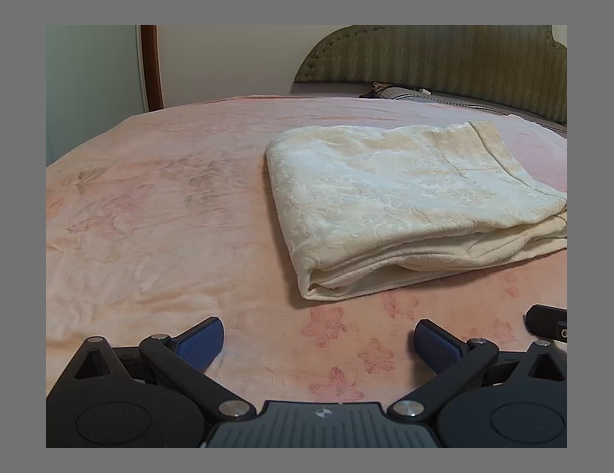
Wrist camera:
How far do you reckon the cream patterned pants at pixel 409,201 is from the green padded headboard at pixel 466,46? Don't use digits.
One hundred fifty-four centimetres

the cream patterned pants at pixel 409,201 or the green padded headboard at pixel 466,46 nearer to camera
The cream patterned pants

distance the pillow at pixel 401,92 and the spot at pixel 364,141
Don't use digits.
One hundred two centimetres

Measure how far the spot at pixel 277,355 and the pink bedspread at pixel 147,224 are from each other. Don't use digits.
Sixteen centimetres

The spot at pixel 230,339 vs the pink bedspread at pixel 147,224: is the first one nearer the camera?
Yes

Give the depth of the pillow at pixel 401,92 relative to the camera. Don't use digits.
One hundred nine centimetres

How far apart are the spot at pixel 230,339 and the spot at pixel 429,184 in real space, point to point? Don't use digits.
Eighteen centimetres

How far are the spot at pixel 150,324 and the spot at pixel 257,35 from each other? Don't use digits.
One hundred forty-six centimetres

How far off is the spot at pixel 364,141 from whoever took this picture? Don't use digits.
Twenty-eight centimetres

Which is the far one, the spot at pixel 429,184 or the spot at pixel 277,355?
The spot at pixel 429,184

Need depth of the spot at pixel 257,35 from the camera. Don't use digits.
One hundred eighteen centimetres

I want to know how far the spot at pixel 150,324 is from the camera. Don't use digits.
Fourteen centimetres

